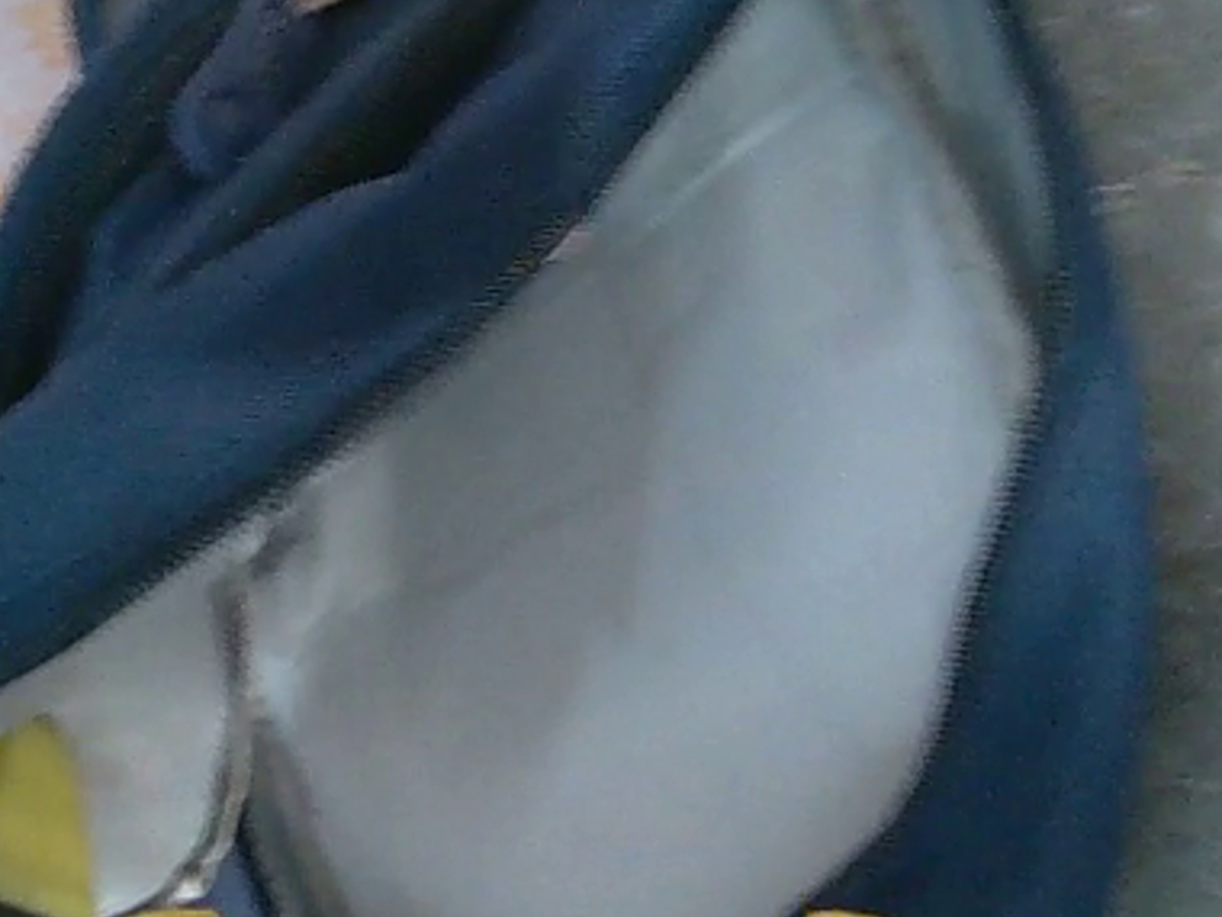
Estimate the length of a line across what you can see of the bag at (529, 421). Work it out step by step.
Physical size ~ 20.1 cm
Edges: (2, 212), (1146, 667)
Apparent size = sqrt((1146 - 2)**2 + (667 - 212)**2) = 1231 px
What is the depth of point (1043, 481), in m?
0.211
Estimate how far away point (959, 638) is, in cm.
22.0
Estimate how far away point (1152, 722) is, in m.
0.239
